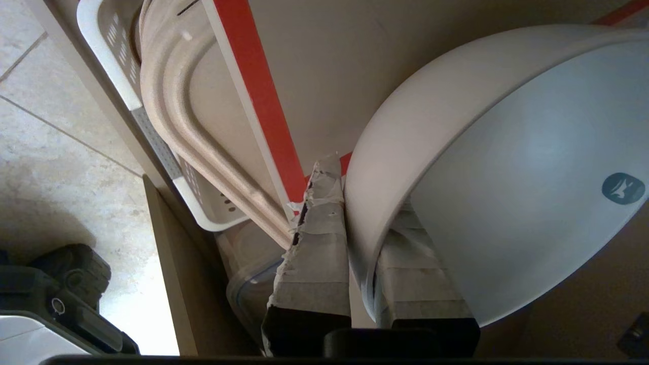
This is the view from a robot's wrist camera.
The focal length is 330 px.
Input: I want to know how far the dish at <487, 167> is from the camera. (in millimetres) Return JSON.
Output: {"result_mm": 173}
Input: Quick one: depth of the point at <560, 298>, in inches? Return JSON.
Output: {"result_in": 16}
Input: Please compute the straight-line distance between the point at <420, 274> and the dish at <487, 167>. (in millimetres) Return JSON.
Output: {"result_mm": 112}
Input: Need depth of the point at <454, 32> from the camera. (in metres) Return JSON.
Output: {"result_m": 0.14}
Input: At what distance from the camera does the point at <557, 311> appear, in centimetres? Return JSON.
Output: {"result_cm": 41}
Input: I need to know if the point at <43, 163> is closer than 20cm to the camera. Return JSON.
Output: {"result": false}
